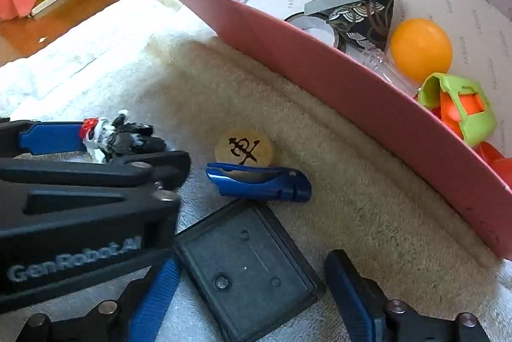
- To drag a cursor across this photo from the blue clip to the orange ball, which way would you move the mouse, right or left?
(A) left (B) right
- B
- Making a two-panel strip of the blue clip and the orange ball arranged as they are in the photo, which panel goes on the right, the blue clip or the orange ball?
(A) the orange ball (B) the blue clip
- A
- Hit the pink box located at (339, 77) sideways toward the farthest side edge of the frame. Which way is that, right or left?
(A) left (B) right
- A
